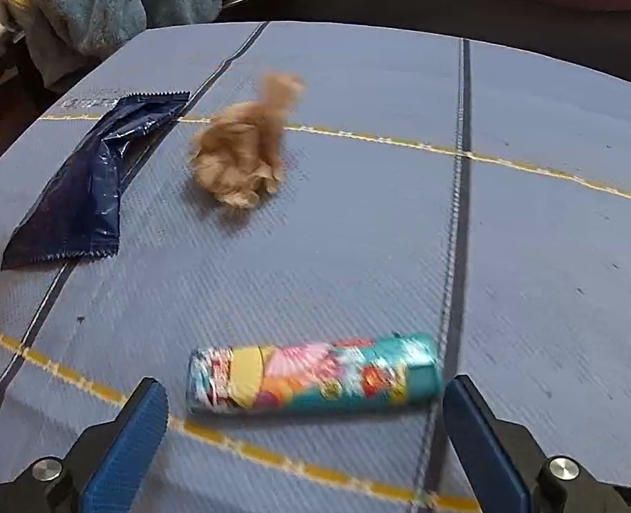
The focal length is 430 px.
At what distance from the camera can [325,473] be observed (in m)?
0.114

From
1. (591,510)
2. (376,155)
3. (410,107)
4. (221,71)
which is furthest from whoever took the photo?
(221,71)

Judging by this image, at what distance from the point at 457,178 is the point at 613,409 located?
0.121 meters

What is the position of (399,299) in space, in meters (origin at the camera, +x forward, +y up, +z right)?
(0.150, -0.015, 0.030)

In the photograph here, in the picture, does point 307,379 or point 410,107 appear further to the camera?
point 410,107

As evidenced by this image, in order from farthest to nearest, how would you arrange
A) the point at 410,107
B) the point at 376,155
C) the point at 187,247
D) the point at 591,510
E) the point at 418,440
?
the point at 410,107, the point at 376,155, the point at 187,247, the point at 418,440, the point at 591,510

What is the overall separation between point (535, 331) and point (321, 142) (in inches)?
5.29

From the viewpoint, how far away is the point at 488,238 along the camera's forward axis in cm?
16.4

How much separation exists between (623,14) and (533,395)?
420 millimetres

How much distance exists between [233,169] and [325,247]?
0.174 ft

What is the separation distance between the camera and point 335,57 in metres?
0.268

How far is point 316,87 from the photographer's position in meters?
0.243

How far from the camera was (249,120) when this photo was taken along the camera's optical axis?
0.593 ft

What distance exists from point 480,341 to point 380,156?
4.03 inches

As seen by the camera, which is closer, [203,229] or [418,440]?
[418,440]

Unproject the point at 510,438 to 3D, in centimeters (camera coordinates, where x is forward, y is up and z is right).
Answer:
(8.2, -4.1, 4.5)

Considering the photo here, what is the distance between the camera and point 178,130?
227 millimetres

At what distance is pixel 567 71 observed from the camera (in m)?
0.254

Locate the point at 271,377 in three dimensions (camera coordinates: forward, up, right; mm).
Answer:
(123, -36, -13)

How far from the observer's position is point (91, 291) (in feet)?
0.530

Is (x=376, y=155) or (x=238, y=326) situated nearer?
(x=238, y=326)

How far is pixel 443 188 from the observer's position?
183 mm

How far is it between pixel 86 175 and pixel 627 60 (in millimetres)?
472
